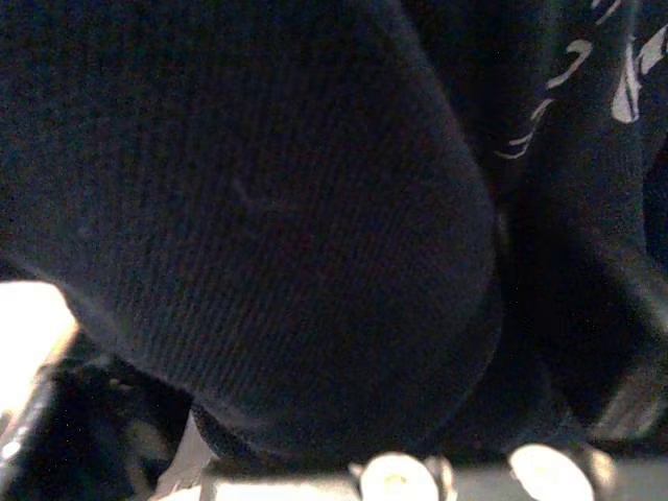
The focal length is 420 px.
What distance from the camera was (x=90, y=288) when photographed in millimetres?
52

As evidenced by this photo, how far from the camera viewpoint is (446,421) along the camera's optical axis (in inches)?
2.82

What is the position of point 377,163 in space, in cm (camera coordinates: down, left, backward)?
(-1.0, -0.5, -5.1)

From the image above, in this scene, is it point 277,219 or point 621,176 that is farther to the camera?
point 621,176

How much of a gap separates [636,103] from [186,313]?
0.272 feet

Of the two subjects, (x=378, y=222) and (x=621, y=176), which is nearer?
(x=378, y=222)

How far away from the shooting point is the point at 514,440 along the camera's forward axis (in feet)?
0.243

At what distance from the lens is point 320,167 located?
5.0 centimetres

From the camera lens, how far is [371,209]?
52 mm

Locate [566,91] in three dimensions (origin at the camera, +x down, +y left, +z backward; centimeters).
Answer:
(-2.5, -3.7, -6.8)

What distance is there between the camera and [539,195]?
72 mm

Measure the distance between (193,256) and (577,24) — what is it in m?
0.067

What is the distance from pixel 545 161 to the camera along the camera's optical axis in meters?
0.073

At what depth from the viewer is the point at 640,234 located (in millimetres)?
86

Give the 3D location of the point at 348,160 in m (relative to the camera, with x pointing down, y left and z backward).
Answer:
(-0.010, -0.002, -0.050)

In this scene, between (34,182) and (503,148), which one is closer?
(34,182)

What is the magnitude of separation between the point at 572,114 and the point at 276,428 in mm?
69

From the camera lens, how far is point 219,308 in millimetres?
51

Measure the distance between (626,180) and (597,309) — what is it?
0.034 m
